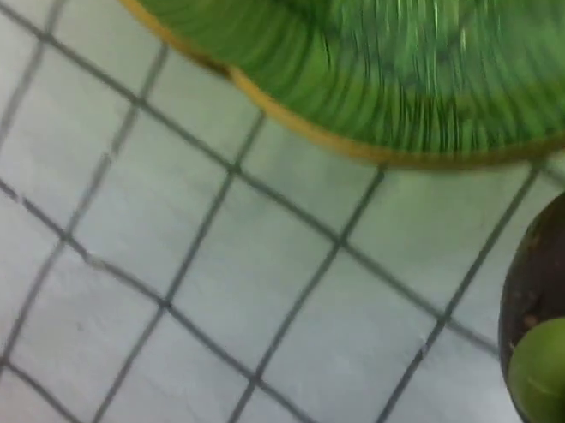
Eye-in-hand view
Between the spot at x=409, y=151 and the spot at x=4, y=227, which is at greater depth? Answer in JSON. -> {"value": "spot at x=4, y=227"}
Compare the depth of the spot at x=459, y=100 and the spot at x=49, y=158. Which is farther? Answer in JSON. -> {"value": "spot at x=49, y=158"}
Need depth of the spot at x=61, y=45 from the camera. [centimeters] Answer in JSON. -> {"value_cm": 28.2}
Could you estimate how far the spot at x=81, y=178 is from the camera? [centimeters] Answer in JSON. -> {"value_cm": 28.1}
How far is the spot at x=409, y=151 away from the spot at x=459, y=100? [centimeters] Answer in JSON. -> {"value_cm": 3.2}
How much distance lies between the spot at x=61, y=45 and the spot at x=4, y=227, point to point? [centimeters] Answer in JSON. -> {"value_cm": 6.9}
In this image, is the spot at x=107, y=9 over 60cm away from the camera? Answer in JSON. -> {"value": false}
